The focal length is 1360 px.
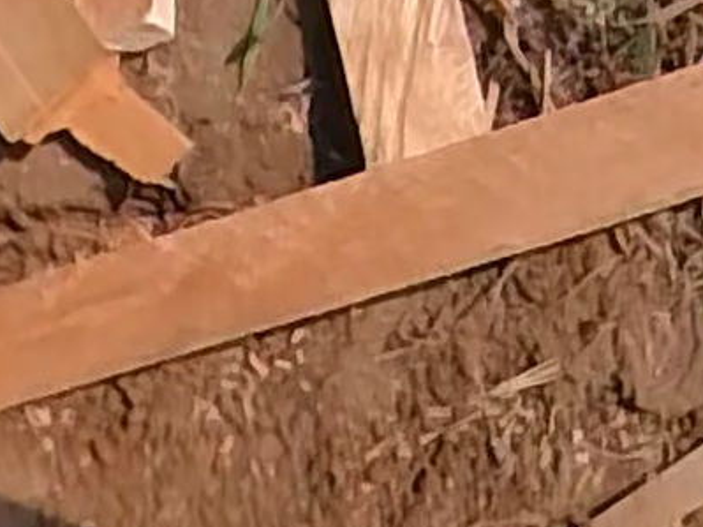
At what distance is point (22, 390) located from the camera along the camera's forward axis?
0.581 metres

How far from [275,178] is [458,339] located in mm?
106

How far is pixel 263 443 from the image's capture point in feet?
2.004

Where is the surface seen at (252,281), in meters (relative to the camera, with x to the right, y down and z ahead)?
(-0.039, 0.007, 0.552)

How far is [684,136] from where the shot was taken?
0.494 meters

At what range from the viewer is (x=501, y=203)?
20.56 inches

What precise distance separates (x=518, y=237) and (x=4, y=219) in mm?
251

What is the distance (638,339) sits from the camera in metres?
0.568

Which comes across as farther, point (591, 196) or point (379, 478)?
point (379, 478)

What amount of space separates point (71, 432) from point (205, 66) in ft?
0.558

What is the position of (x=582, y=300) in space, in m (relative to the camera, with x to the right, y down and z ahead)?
(0.098, 0.016, 0.573)

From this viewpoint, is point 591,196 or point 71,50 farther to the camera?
point 71,50

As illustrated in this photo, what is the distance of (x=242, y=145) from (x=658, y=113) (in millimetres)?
190

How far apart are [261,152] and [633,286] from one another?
17.1 centimetres

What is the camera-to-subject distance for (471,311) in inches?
23.31

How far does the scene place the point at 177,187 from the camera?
2.013 ft

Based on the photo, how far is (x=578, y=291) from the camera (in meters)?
0.572

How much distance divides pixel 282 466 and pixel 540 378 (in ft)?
0.396

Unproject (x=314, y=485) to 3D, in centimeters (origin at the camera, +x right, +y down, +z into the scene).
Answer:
(-1.6, 9.8, 61.4)

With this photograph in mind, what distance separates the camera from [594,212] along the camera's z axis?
0.512m
